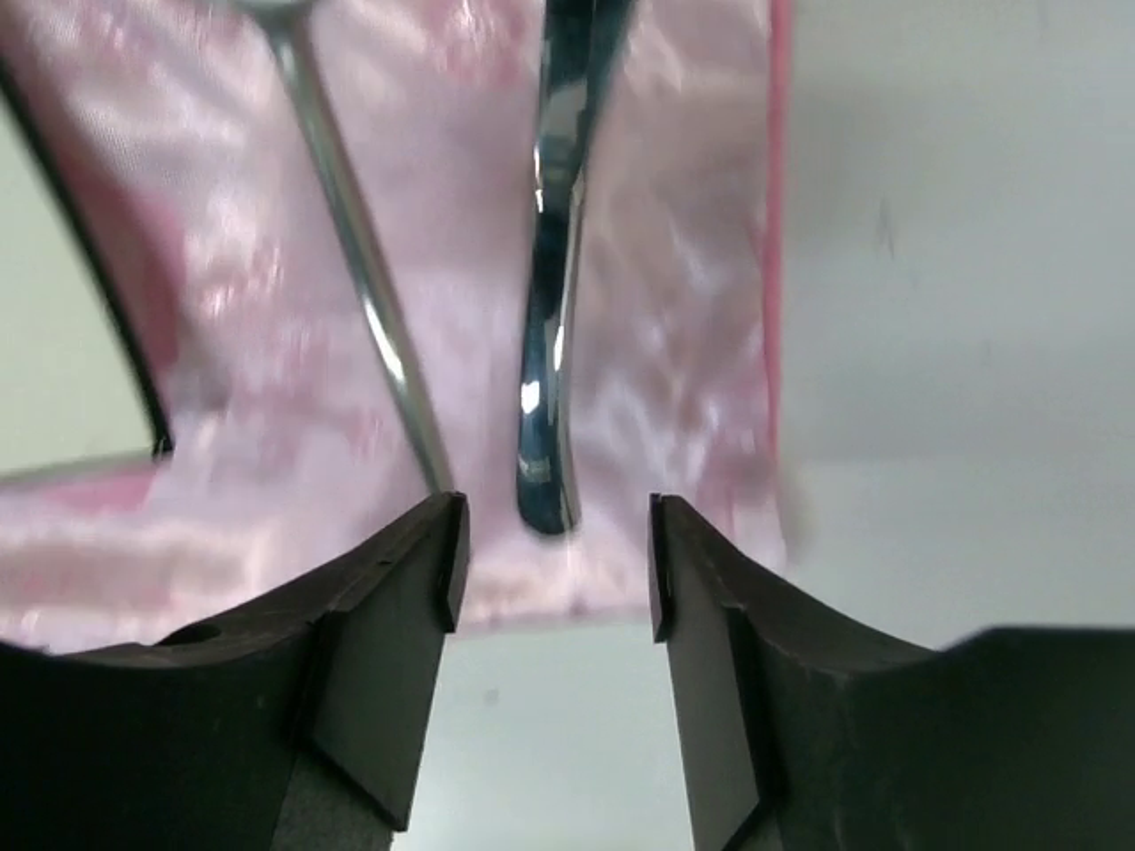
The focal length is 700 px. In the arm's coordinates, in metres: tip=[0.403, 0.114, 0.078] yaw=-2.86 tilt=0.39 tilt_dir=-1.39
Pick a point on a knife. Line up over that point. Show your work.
Knife: pixel (552, 355)
Going straight down, the gripper lands at: (556, 401)
Gap right in the image ≈ 0.000 m
Gap up in the image ≈ 0.015 m
Image right, in the arm's axes = (cos(yaw), sin(yaw)) = (cos(-2.86), sin(-2.86)) = (-0.961, -0.278)
Image up, in the arm's axes = (-sin(yaw), cos(yaw)) = (0.278, -0.961)
Move = gap right × image right + gap up × image up = 0.000 × (-0.961, -0.278) + 0.015 × (0.278, -0.961) = (0.004, -0.014) m
New position = tip + move = (0.403, 0.114) + (0.004, -0.014) = (0.407, 0.100) m
Distance to move = √(0.004² + (-0.014)²) = 0.015 m
Lined up before moving (within 0.02 m)? 0.015 < 0.02, so yes
